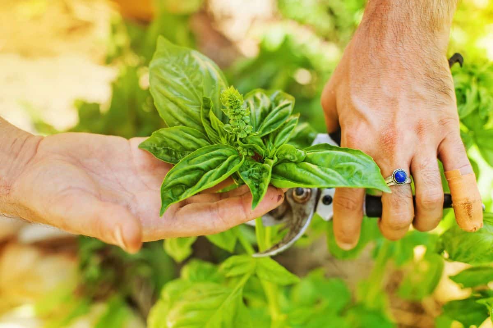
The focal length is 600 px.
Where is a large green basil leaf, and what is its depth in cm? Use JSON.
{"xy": [330, 170], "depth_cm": 36.5}
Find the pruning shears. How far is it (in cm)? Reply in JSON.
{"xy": [319, 200], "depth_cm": 45.6}
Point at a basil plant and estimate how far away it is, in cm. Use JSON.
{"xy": [238, 135], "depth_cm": 37.7}
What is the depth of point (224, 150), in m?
0.38
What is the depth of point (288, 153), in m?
0.38
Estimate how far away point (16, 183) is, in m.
0.41
